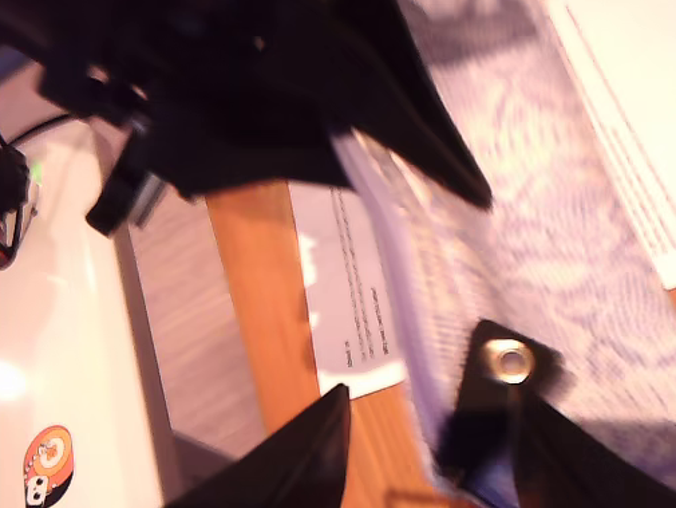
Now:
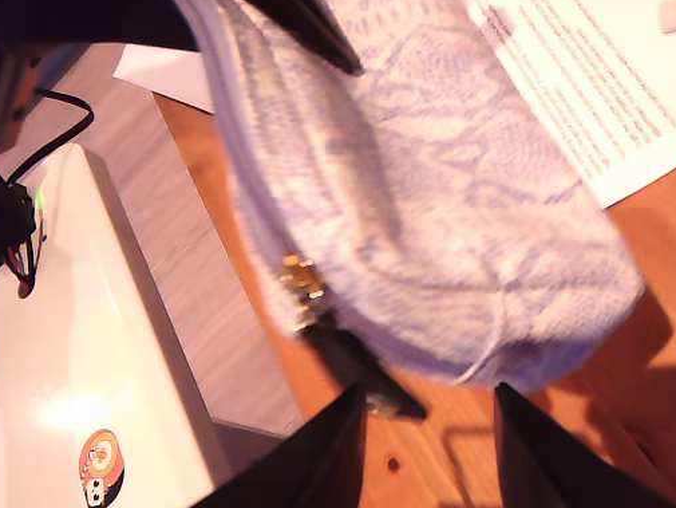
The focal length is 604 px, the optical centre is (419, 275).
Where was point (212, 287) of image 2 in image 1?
[178, 281]
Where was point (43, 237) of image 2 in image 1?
[34, 213]
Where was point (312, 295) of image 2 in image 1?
moved
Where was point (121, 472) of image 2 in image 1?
[69, 474]
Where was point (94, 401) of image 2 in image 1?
[54, 394]
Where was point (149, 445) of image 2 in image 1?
[104, 453]
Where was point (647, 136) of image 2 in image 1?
[664, 246]
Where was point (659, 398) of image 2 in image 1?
hidden
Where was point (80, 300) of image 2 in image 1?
[60, 286]
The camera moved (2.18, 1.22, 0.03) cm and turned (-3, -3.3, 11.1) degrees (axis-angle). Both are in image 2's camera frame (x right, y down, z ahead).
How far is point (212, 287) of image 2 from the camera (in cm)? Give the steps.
Same point in image 1: (178, 281)
Lens distortion: small
With the camera's turn undone = (178, 281) rotated by (3, 3.3, -11.1) degrees = (220, 292)
Disparity in x = 220 − 212 = 8 px, too small to triangulate
Estimated depth ≈ 157.8 cm
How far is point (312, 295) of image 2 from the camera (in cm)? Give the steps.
Same point in image 1: it moved, so can't triangulate
Estimated depth ≈ 12.4 cm
